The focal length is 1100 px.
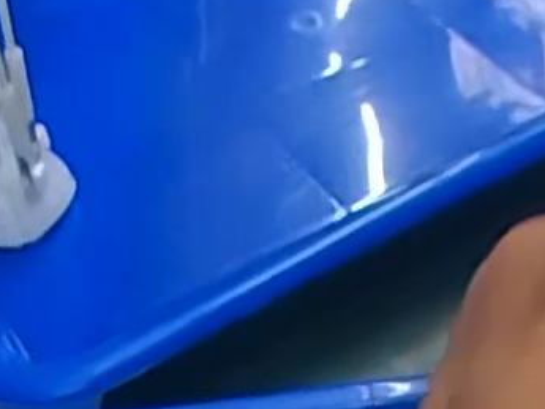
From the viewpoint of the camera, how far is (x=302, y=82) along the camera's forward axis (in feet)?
1.262

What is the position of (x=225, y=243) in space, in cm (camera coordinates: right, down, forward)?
(-1.4, 1.2, 33.3)

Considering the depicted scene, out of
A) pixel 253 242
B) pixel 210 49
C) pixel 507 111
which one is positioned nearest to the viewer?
pixel 253 242

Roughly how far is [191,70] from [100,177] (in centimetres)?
7.4

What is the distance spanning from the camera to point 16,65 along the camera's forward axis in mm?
316

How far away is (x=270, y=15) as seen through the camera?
41.8cm

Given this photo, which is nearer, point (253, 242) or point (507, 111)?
point (253, 242)

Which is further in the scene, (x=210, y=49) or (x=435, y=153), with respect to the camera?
(x=210, y=49)

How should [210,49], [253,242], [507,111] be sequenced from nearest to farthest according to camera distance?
[253,242] → [507,111] → [210,49]

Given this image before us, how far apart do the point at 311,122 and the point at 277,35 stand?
55mm

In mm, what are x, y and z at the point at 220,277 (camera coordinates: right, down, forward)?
(-15, 21, 324)

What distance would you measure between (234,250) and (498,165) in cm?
8.2

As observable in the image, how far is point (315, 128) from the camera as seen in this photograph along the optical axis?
0.365 meters

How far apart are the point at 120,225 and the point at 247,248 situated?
0.041m

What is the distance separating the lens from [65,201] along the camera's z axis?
1.099ft

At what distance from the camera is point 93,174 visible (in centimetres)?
34.8

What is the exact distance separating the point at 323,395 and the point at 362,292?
0.227 feet

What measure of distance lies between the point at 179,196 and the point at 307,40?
3.36 inches

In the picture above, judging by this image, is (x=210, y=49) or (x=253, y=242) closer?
(x=253, y=242)

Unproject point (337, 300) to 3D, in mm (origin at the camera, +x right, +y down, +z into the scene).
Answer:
(19, 28, 320)

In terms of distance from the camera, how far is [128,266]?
32.8 centimetres

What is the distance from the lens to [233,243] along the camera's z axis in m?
0.333

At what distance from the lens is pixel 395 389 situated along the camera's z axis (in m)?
0.259
